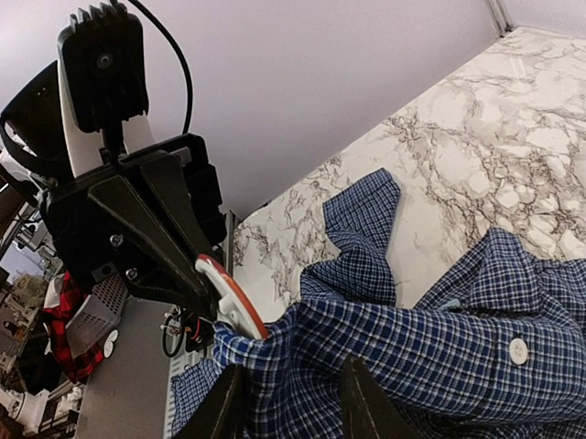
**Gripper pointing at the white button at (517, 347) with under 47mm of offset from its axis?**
No.

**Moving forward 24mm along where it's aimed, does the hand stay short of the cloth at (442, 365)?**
No.

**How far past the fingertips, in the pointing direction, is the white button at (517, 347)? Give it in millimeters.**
Around 12mm.

